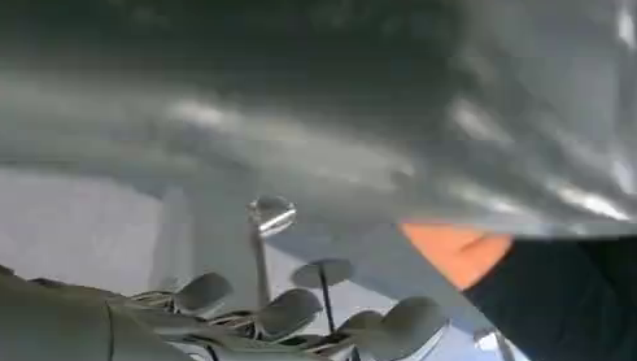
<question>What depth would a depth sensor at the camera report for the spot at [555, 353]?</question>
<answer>0.654 metres.</answer>
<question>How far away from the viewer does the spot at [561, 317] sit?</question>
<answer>0.639 metres.</answer>
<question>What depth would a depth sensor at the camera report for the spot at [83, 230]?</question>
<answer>2.105 metres.</answer>
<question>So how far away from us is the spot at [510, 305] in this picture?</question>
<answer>0.652 metres.</answer>
